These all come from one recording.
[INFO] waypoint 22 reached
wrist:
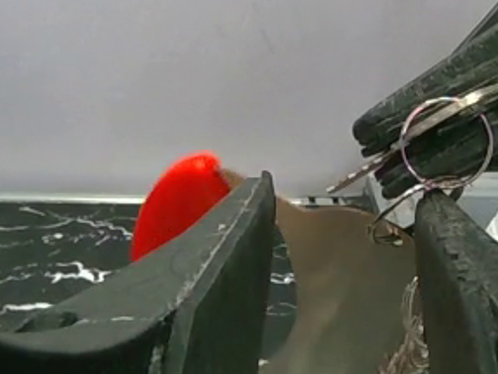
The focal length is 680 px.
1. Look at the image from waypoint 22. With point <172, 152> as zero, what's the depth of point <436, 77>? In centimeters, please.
That's about -66.9 cm.
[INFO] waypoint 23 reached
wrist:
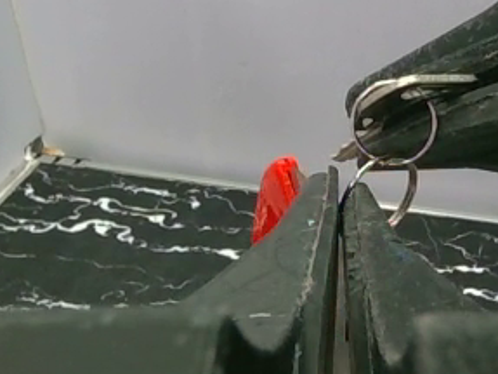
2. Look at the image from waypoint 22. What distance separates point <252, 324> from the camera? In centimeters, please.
I'd say 12.6 cm.
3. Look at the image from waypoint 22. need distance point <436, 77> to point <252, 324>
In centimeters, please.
About 6.0 cm, straight-line.
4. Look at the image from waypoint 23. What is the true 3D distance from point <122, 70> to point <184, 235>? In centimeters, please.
About 23.0 cm apart.
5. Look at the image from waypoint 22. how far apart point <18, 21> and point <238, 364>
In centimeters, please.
Just about 64.8 cm.
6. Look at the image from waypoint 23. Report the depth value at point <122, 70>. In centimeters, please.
It's about 87.4 cm away.
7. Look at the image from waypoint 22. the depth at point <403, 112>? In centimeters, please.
It's 13.6 cm away.
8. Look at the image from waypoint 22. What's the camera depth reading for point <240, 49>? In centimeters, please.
Estimated at 72.0 cm.
